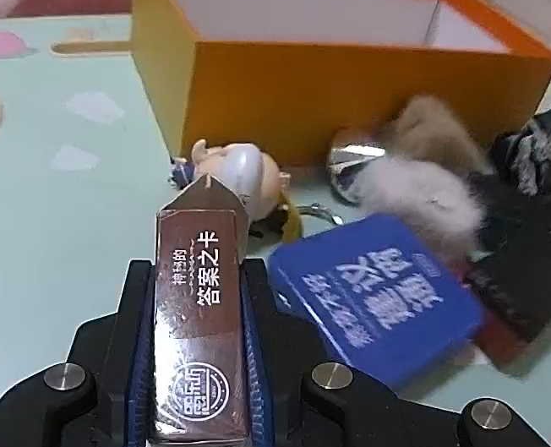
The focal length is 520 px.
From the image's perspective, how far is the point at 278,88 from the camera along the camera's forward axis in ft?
0.720

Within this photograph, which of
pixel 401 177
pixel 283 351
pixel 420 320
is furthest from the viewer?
pixel 401 177

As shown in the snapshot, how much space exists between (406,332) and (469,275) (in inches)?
1.63

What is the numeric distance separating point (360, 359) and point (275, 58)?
4.89 inches

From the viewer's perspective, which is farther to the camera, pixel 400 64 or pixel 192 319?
pixel 400 64

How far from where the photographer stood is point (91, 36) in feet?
1.045

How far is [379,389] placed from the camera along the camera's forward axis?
0.079m

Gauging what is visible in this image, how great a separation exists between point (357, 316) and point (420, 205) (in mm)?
67

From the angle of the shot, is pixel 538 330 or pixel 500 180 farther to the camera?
pixel 500 180

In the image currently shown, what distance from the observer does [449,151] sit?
24.1 cm

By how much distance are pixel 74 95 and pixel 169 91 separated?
0.227 feet

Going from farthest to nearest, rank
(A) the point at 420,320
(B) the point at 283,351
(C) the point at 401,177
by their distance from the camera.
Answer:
(C) the point at 401,177
(A) the point at 420,320
(B) the point at 283,351

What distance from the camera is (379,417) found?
0.238ft

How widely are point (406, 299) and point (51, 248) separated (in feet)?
0.442

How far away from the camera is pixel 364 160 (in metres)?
0.239

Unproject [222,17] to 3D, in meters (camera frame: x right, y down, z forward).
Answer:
(-0.033, -0.134, 0.320)

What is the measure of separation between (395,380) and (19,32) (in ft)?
1.020

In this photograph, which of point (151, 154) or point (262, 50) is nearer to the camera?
point (262, 50)

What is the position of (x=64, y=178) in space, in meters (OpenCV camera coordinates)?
(-0.094, -0.019, 0.220)

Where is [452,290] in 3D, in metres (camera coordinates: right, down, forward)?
(0.067, 0.027, 0.189)

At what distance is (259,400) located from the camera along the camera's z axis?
0.079 metres

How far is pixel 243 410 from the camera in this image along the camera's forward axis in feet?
0.294

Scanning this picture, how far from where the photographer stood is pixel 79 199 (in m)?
0.214
